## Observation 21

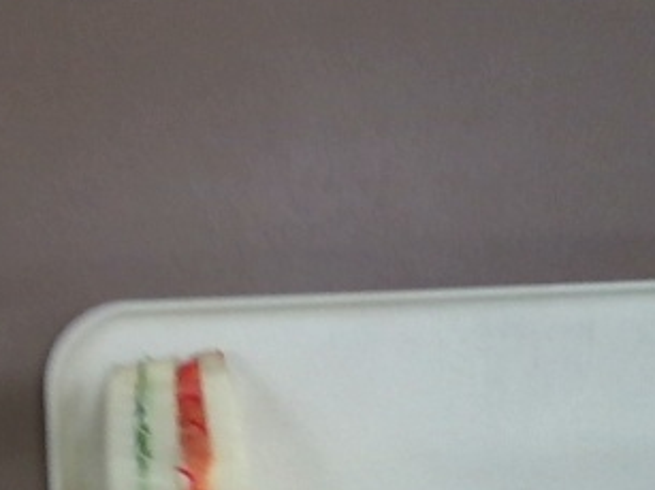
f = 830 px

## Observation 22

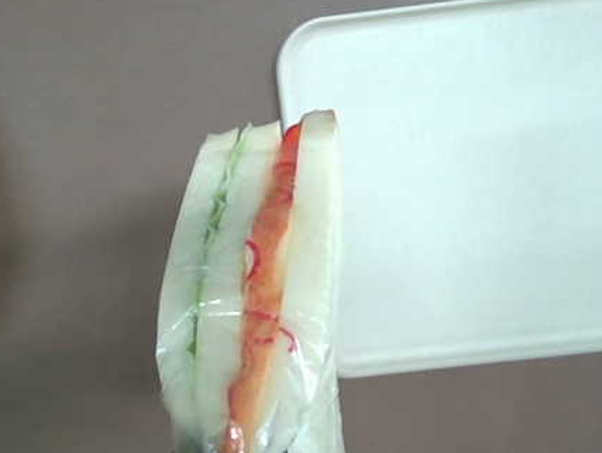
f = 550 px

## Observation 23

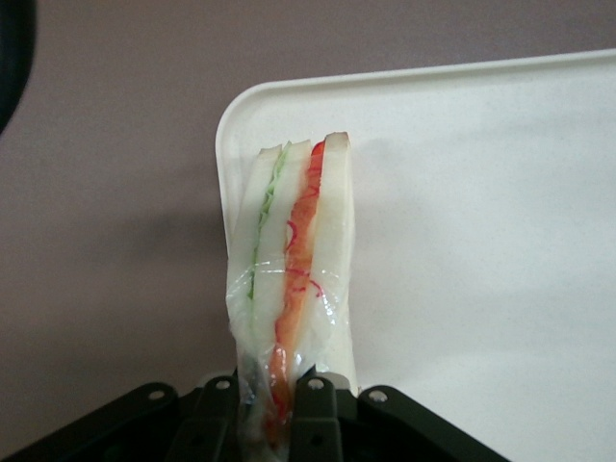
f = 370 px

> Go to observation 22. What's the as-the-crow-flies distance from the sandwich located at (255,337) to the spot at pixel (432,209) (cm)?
Approximately 30.1 cm.
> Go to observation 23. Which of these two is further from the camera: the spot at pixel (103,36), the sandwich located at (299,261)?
The spot at pixel (103,36) is the farther one.
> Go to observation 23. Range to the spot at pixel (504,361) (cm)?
22.5 cm, roughly.
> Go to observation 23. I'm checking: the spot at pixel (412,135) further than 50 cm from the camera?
No
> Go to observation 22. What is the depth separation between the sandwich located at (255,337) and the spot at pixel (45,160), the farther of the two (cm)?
About 26.6 cm.
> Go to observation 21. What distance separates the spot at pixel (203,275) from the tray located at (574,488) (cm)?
Around 18.3 cm, point to point.
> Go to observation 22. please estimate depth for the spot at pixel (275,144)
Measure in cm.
Looks like 18.6 cm.
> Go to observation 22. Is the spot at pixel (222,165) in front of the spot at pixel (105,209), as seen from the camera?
Yes
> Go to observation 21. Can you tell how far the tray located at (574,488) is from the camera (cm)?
Roughly 36.8 cm from the viewpoint.
